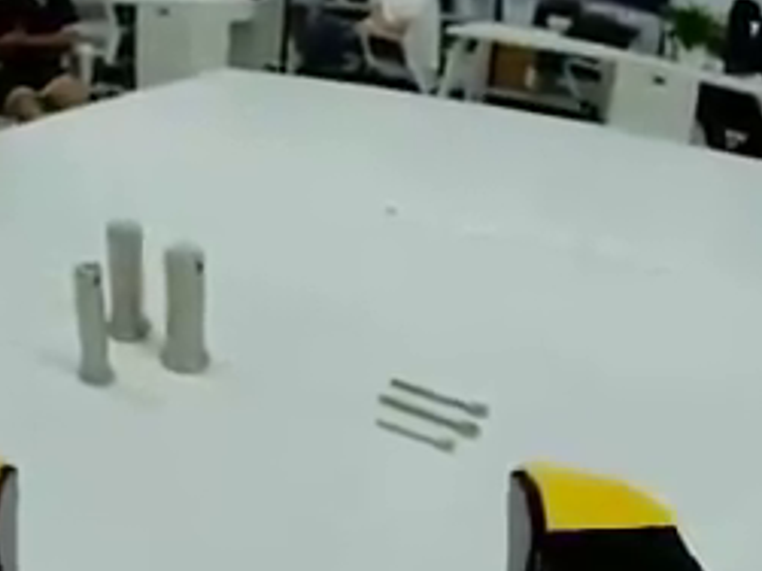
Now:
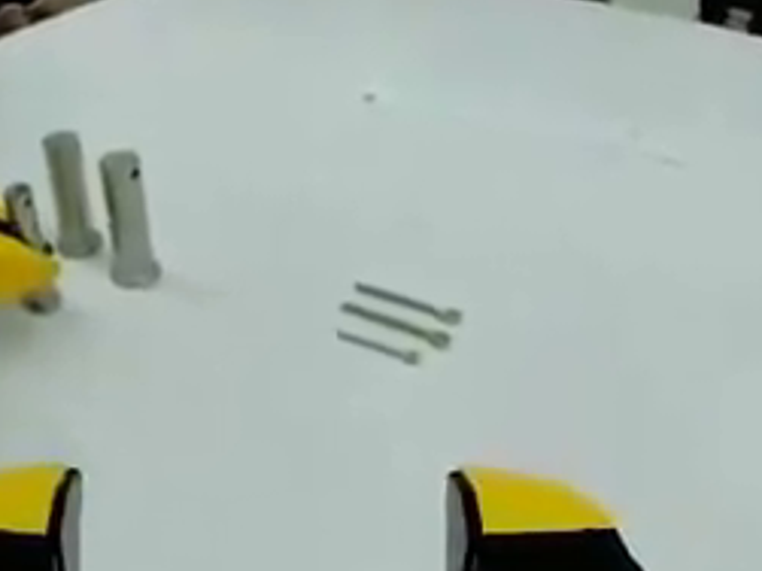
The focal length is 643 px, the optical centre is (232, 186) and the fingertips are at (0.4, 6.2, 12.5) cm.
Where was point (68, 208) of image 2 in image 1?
[122, 293]
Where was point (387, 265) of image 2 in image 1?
[416, 363]
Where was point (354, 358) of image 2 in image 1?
[391, 444]
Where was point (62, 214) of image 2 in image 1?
[116, 298]
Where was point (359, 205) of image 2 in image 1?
[387, 308]
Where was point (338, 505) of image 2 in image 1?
out of view
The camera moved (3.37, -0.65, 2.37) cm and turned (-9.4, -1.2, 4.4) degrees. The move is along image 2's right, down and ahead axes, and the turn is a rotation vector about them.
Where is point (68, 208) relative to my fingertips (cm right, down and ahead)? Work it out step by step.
Match in image 1: (122, 293)
Lens distortion: small
Corrected for the turn = (122, 293) rotated by (9.4, 1.2, -4.4) degrees = (142, 194)
Parallax in x = 142 - 68 = 74 px
Pixels from centre = 142 - 232 = -90 px
Depth = (focal length · move right - pixels from centre · move ahead) / parallax = (643 · 3.37 - (-90) · 2.37) / 74 = (2166.91 - (-213.3)) / 74 = 2380.21 / 74 = 32.2 cm
Right of the camera ≈ -8.4 cm
Down from the camera ≈ 1.1 cm
Offset = (right, down, depth) - fingertips = (-8.4, 1.1, 32.2) - (0.4, 6.2, 12.5) = (-8.8, -5.1, 19.7) cm
Between the fingers? no
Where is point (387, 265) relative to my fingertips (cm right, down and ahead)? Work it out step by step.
Match in image 1: (416, 363)
Lens distortion: too large to triangulate
Depth ≈ 31.8 cm
Right of the camera ≈ 7.8 cm
Down from the camera ≈ 4.0 cm
Offset = (right, down, depth) - fingertips = (7.8, 4.0, 31.8) - (0.4, 6.2, 12.5) = (7.4, -2.2, 19.3) cm
Between the fingers? no
